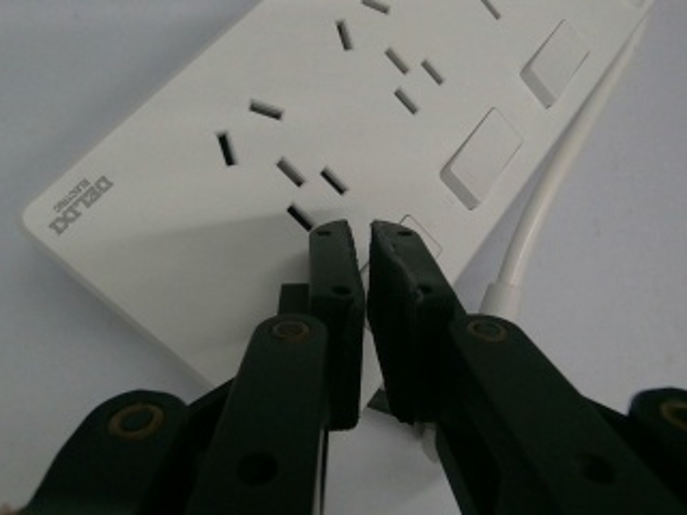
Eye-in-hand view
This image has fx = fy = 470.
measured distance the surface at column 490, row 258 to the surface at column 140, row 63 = 12 cm
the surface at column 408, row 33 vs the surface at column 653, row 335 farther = the surface at column 653, row 335
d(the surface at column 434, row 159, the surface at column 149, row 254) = 8 cm
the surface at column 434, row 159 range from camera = 13 cm
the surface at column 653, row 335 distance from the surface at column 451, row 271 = 12 cm
